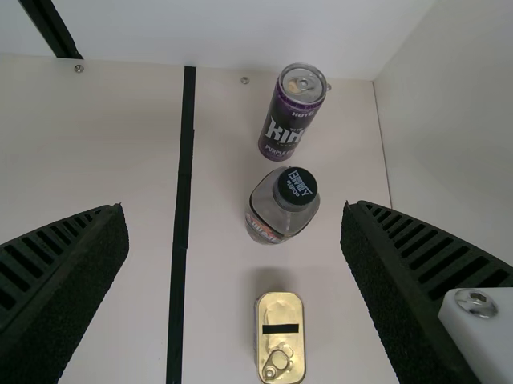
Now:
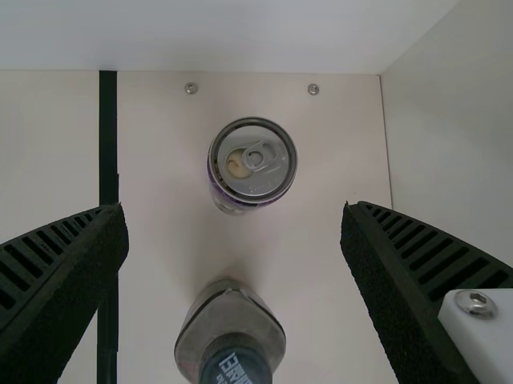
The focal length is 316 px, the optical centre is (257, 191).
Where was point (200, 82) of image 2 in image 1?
[250, 76]
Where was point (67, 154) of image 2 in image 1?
[161, 114]
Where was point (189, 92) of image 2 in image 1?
[244, 83]
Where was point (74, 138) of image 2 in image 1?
[166, 104]
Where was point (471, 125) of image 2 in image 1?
[430, 90]
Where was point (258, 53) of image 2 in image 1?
[293, 57]
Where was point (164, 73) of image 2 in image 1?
[228, 70]
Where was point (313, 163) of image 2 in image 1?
[328, 133]
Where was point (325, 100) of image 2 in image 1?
[335, 94]
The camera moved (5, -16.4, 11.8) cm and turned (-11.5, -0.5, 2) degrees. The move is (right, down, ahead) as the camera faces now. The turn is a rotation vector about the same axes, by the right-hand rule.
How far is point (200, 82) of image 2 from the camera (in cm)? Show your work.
Same point in image 1: (250, 76)
Lens distortion: small
Corrected for the turn = (250, 76) rotated by (11.5, 0.5, -2) degrees = (247, -2)
Shift in y = -2 − 82 = -84 px
Pixels from centre = -2 − 191 = -193 px
Depth = (focal length × move down − pixels from centre × move ahead) / shift = (316 × (-16.4) − (-193) × 11.8) / (-84) = (-5182.4 − (-2277.4)) / (-84) = -2905 / (-84) = 34.6 cm
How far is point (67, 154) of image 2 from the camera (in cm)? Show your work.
Same point in image 1: (161, 114)
Lens distortion: small
Corrected for the turn = (161, 114) rotated by (11.5, 0.5, -2) degrees = (153, 46)
Shift in y = 46 − 154 = -108 px
Pixels from centre = 46 − 191 = -145 px
Depth = (focal length × move down − pixels from centre × move ahead) / shift = (316 × (-16.4) − (-145) × 11.8) / (-108) = (-5182.4 − (-1711)) / (-108) = -3471.4 / (-108) = 32.1 cm
